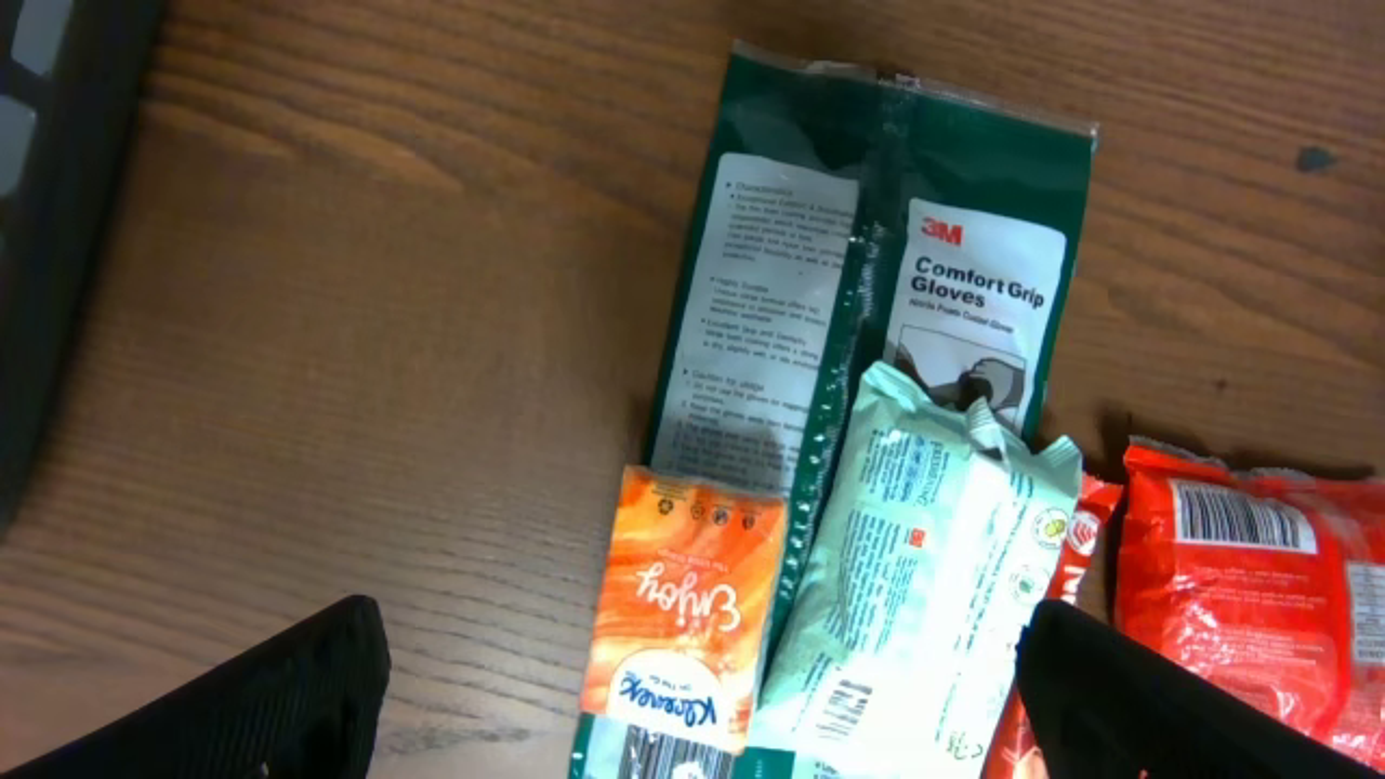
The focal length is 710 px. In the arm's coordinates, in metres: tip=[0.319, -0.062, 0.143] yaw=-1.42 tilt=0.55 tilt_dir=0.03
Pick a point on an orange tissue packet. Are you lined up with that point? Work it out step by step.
Orange tissue packet: pixel (684, 602)
Where the gripper would land: (667, 540)
Gap right in the image ≈ 0.005 m
Gap up in the image ≈ -0.018 m
Image right, in the arm's axes = (cos(yaw), sin(yaw)) = (cos(-1.42), sin(-1.42)) = (0.150, -0.989)
Image up, in the arm's axes = (-sin(yaw), cos(yaw)) = (0.989, 0.150)
Move = gap right × image right + gap up × image up = 0.005 × (0.150, -0.989) + (-0.018) × (0.989, 0.150) = (-0.017, -0.008) m
Target = tip + move = (0.319, -0.062) + (-0.017, -0.008) = (0.302, -0.070) m
Length of the move = √((-0.017)² + (-0.008)²) = 0.019 m
Lined up (within 0.02 m)? 0.019 < 0.02, so yes
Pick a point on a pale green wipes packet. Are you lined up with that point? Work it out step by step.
Pale green wipes packet: pixel (948, 507)
Where the gripper would land: (667, 540)
Gap right in the image ≈ 0.086 m
Gap up in the image ≈ 0.009 m
Image right, in the arm's axes = (cos(yaw), sin(yaw)) = (cos(-1.42), sin(-1.42)) = (0.150, -0.989)
Image up, in the arm's axes = (-sin(yaw), cos(yaw)) = (0.989, 0.150)
Move = gap right × image right + gap up × image up = 0.086 × (0.150, -0.989) + 0.009 × (0.989, 0.150) = (0.022, -0.084) m
Target = tip + move = (0.319, -0.062) + (0.022, -0.084) = (0.341, -0.146) m
Length of the move = √(0.022² + (-0.084)²) = 0.087 m
Lined up (within 0.02 m)? 0.087 ≥ 0.02, so no
